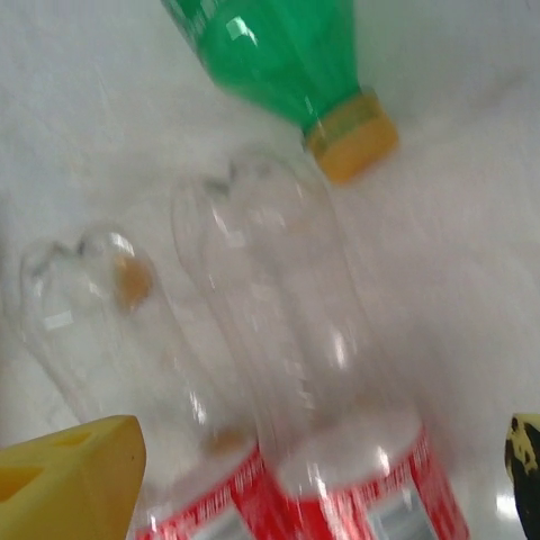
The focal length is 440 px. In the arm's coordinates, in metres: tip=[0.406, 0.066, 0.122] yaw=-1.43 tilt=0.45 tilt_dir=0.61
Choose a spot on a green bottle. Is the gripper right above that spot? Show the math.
Green bottle: at (282, 55)
Where the gripper would land: (374, 334)
Gap right in the image ≈ -0.023 m
Gap up in the image ≈ 0.102 m
Image right, in the arm's axes = (cos(yaw), sin(yaw)) = (cos(-1.43), sin(-1.43)) = (0.140, -0.990)
Image up, in the arm's axes = (-sin(yaw), cos(yaw)) = (0.990, 0.140)
Move = gap right × image right + gap up × image up = -0.023 × (0.140, -0.990) + 0.102 × (0.990, 0.140) = (0.098, 0.037) m
Goal = tip + move = (0.406, 0.066) + (0.098, 0.037) = (0.504, 0.103) m
Distance to move = √(0.098² + 0.037²) = 0.105 m
Lined up (within 0.02 m)? 0.105 ≥ 0.02, so no
